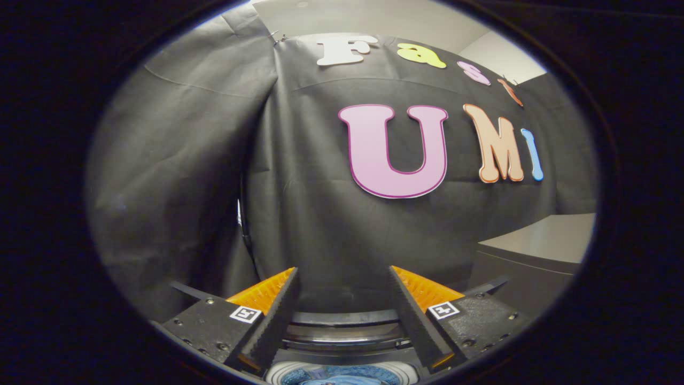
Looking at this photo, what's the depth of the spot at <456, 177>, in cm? 38.2 cm
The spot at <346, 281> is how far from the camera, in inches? 15.5 in
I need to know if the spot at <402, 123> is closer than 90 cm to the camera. yep
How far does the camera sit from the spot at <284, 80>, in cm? 37.5 cm
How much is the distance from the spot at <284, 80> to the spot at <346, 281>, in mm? 662 mm
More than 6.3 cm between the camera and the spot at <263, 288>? yep
